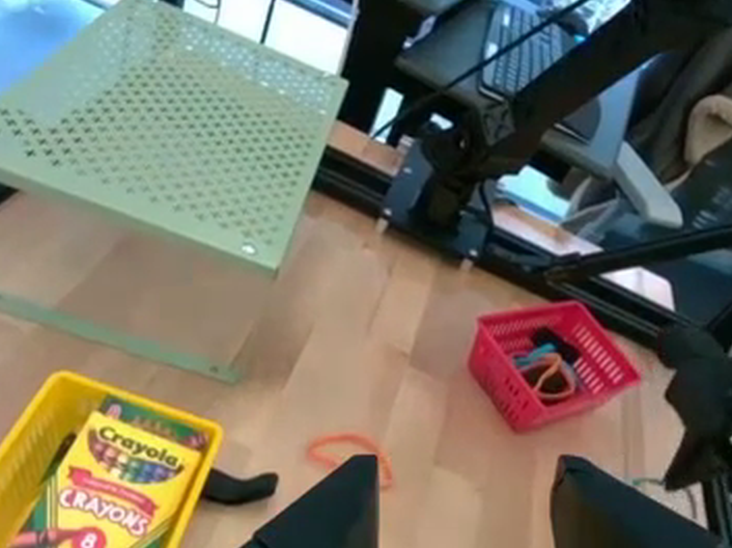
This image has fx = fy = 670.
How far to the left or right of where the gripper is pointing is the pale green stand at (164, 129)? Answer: Left 17.2 centimeters.
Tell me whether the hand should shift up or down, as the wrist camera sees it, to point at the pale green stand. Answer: Up.
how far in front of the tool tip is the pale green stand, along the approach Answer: 39.2 centimeters.
